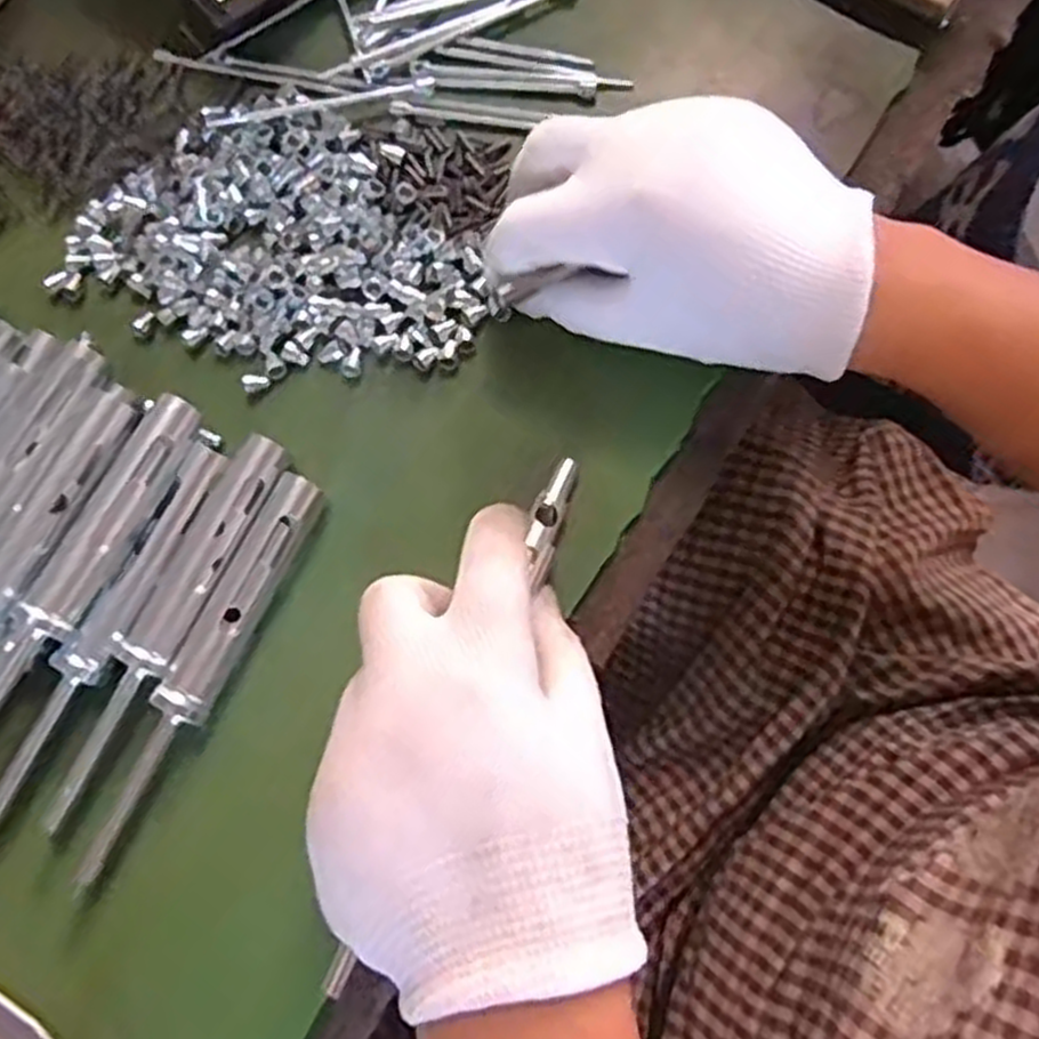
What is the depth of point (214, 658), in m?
0.291
